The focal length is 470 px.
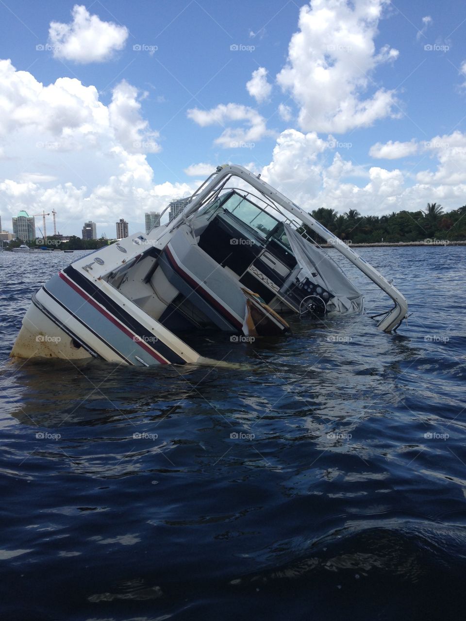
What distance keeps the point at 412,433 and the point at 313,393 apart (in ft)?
4.90

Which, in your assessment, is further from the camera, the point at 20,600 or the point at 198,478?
the point at 198,478

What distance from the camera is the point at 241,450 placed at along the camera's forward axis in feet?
14.2

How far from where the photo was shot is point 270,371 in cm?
707

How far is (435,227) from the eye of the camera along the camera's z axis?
3027 inches

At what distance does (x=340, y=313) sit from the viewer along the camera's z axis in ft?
37.5

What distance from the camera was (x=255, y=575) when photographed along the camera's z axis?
2.67 metres

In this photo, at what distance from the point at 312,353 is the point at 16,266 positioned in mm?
39560

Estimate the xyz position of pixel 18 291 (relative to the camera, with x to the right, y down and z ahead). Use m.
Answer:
(-8.47, -0.76, 18.53)

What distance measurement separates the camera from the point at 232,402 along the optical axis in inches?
223

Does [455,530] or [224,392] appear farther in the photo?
[224,392]

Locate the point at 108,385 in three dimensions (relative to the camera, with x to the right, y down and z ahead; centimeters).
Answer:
(-165, 99, 619)

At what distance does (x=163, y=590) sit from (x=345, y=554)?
3.60ft

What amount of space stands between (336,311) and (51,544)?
30.4 ft

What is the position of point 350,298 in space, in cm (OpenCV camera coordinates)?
(293, -31, 1173)

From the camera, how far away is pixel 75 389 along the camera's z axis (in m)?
6.05

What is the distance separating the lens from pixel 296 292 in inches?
425

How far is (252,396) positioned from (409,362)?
9.77 ft

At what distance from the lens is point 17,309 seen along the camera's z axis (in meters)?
13.4

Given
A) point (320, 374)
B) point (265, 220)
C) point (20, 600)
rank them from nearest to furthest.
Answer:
point (20, 600), point (320, 374), point (265, 220)

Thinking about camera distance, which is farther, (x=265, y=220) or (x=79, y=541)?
(x=265, y=220)

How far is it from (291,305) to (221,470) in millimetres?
7315

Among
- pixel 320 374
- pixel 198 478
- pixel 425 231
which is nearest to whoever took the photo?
pixel 198 478
